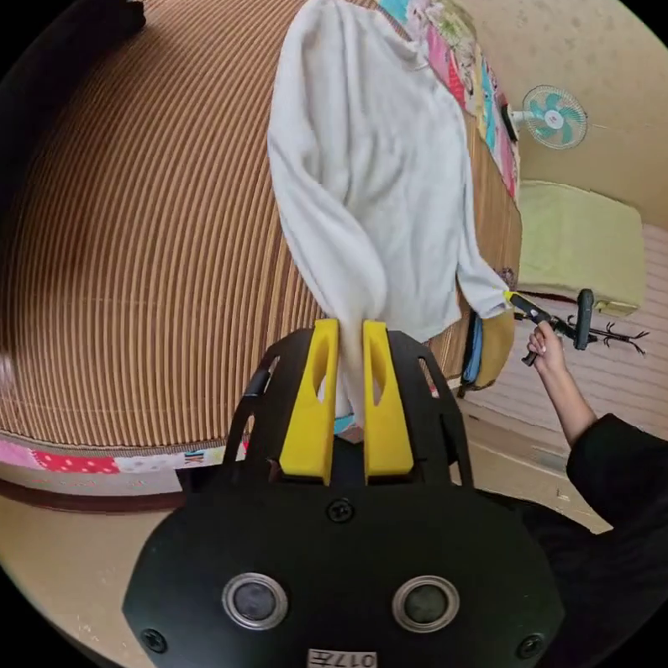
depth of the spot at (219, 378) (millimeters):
253
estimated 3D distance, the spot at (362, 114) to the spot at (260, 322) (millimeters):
322
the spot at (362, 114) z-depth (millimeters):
249
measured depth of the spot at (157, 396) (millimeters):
211
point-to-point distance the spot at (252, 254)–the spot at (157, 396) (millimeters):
185
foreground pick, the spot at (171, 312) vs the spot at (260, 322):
spot at (171, 312)
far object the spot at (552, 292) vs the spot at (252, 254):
spot at (552, 292)
